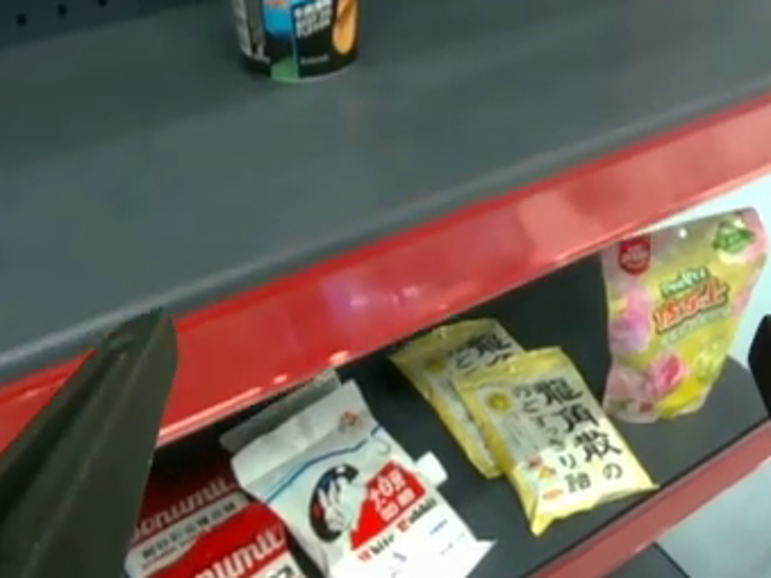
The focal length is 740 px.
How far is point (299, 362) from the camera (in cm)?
29.1
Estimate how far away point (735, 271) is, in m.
0.698
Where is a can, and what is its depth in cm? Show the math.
Pixel: (274, 37)
Endpoints: (233, 15), (355, 15)
Span in the image = 355 - 233 = 122 px
Physical span ~ 6.6 cm
Depth = focal length * physical span / span in the image = 740 * 6.6 / 122 = 40.0 cm
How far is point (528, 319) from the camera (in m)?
0.865
